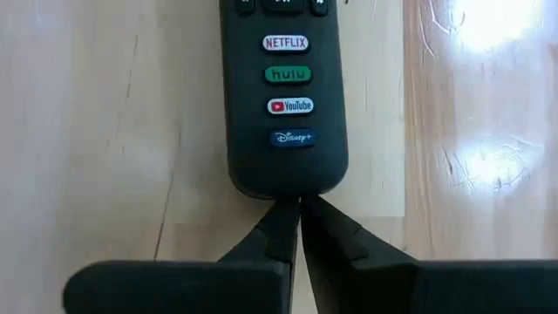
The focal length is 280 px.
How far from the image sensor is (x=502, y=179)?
0.451ft

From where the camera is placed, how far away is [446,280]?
0.119 feet

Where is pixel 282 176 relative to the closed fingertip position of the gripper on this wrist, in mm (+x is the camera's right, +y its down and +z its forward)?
(-8, -12, -14)

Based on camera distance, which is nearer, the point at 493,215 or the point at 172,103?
the point at 172,103

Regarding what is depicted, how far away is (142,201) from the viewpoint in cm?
10.5

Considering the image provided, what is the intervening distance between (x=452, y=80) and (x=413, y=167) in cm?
4.8

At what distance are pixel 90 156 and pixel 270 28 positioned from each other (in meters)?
0.08

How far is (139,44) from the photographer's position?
109 millimetres

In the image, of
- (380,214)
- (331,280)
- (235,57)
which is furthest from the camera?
(380,214)

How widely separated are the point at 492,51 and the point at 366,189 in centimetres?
9.9

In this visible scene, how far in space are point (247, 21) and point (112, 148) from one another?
0.07 meters

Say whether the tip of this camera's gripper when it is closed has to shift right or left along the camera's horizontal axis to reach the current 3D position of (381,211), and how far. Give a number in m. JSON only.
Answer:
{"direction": "right", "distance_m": 0.035}

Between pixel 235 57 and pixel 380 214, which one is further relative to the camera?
pixel 380 214

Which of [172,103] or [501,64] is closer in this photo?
[172,103]

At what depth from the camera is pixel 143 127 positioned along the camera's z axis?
4.22 inches

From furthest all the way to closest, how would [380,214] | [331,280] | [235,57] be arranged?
[380,214] → [235,57] → [331,280]

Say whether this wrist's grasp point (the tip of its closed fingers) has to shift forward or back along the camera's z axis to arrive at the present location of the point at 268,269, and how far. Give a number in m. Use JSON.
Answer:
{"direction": "back", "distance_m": 0.074}

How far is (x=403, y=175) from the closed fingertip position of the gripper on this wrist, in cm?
5.1

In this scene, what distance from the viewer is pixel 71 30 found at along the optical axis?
0.10 metres

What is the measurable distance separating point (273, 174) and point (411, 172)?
70 millimetres

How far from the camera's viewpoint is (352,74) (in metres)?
0.13

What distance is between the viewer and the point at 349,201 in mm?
121

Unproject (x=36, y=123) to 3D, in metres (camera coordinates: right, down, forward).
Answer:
(-0.086, -0.012, 0.100)

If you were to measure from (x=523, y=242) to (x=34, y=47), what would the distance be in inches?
8.93

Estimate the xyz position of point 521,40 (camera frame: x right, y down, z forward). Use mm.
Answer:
(127, -61, 146)

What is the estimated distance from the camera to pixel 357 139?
4.88 inches

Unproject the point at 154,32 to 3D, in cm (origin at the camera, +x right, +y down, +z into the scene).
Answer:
(-4.8, -4.9, 11.0)
